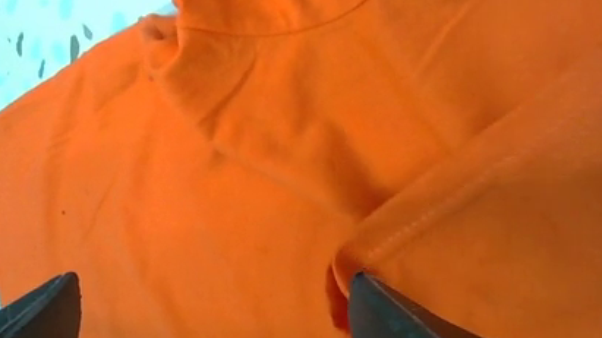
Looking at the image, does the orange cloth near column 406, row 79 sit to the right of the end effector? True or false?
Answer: True.
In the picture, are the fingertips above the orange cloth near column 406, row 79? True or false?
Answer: False.
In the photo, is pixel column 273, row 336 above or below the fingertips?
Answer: In the photo, pixel column 273, row 336 is below the fingertips.
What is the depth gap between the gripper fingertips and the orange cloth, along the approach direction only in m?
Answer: 0.086 m along the approach axis.
